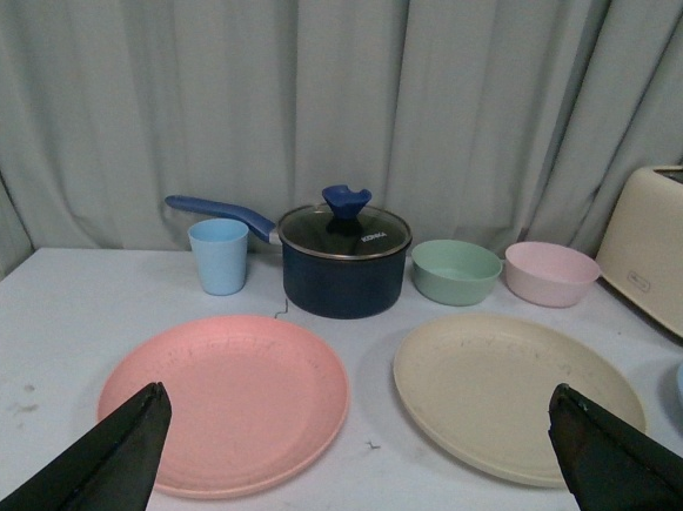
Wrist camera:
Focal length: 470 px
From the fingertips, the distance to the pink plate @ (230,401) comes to 37 cm.
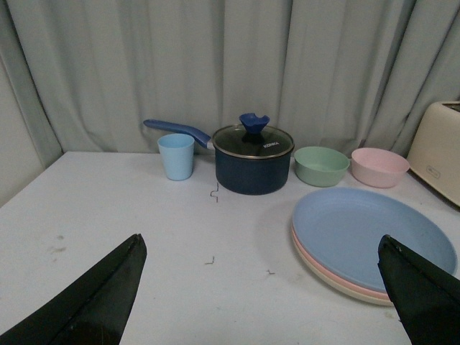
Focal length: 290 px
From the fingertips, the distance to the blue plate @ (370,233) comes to 44 cm.
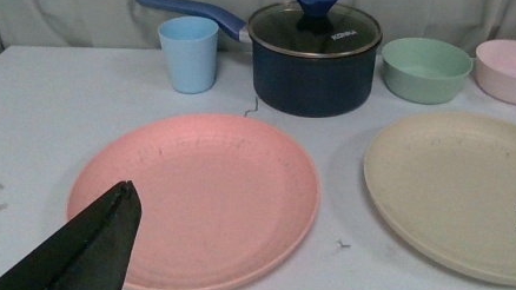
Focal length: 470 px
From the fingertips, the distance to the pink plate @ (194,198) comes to 37 cm.
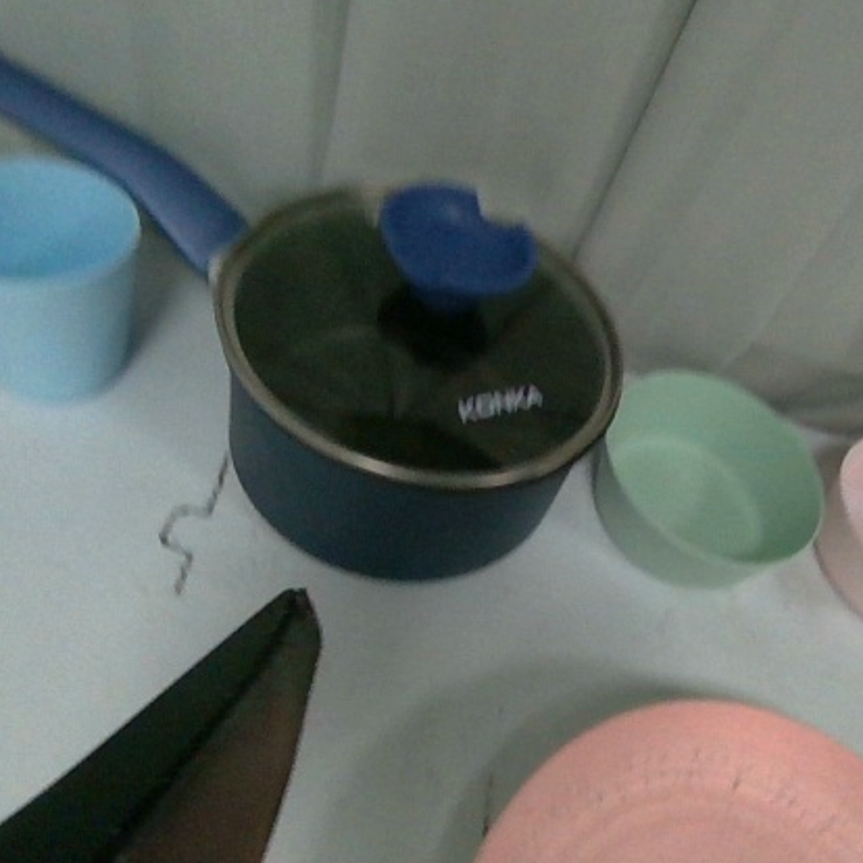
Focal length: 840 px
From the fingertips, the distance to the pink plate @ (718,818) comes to 28 cm.
